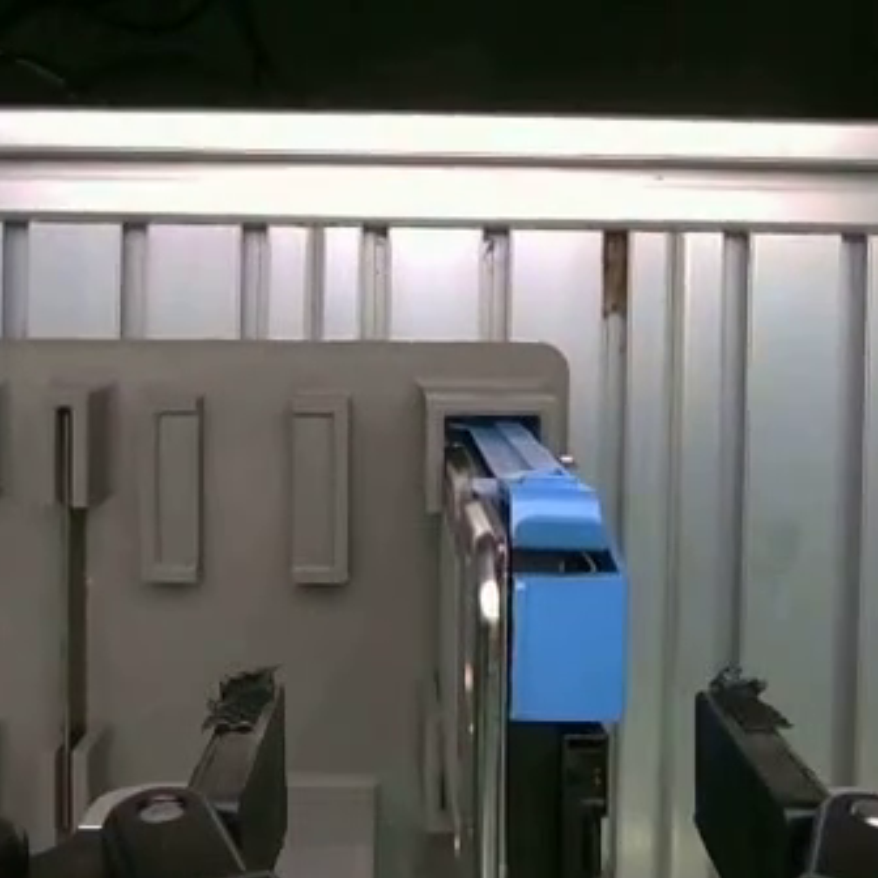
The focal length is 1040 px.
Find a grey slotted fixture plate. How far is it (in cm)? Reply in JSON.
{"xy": [165, 513], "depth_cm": 32.4}
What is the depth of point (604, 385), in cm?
34.4
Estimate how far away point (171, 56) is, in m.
1.167
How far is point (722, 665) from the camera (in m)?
0.343
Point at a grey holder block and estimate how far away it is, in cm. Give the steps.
Pixel: (317, 479)
Opposite edges: (318, 395), (318, 584)
Size in the image = 584 - 395 = 189 px
Actual size ~ 5.9 cm
Distance from the camera = focal length * actual size / size in the image = 1040 * 5.9 / 189 = 32.5 cm
